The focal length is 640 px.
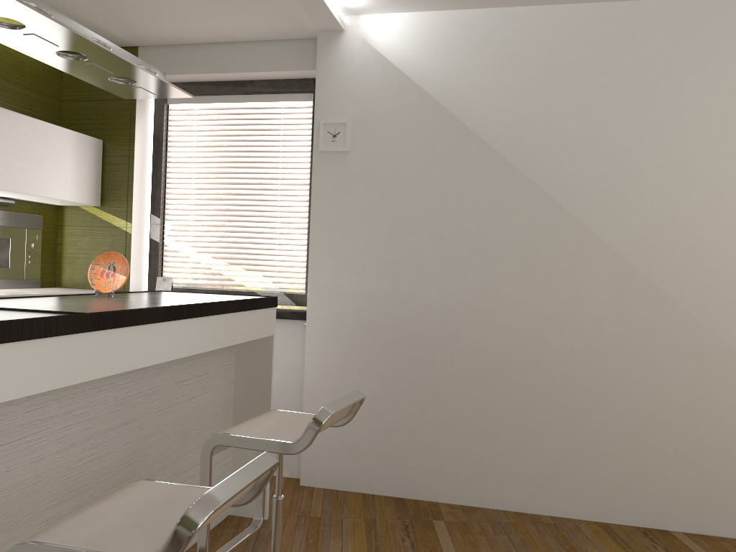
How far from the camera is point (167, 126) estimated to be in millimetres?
4280

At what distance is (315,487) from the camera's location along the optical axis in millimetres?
3732

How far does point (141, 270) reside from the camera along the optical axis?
4258 millimetres

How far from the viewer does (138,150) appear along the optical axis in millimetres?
4170

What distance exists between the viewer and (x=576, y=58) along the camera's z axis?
3.40m

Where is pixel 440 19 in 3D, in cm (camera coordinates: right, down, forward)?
(40, -143, 357)

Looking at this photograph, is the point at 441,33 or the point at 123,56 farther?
the point at 441,33

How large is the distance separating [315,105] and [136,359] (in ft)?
7.05

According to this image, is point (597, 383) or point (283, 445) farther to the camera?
point (597, 383)

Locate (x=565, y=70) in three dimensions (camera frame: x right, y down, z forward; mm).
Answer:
(1057, -1104, 3416)

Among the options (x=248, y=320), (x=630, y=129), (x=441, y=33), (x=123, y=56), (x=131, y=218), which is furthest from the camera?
(x=131, y=218)

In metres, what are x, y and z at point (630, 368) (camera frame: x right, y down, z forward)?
(1.38, 0.48, 3.34)

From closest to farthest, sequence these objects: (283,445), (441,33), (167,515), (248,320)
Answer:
(167,515) → (283,445) → (248,320) → (441,33)

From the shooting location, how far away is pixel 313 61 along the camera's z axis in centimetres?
386

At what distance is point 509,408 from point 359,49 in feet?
7.21

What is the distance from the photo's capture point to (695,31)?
10.7 ft

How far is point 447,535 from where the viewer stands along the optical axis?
3.13 m

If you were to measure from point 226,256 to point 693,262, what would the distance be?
9.08 ft

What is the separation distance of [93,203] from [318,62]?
1.71 m

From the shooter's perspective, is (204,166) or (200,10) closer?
(200,10)

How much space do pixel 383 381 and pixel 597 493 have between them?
50.6 inches

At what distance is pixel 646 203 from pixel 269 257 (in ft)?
7.42

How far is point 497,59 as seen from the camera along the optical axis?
3.50 meters
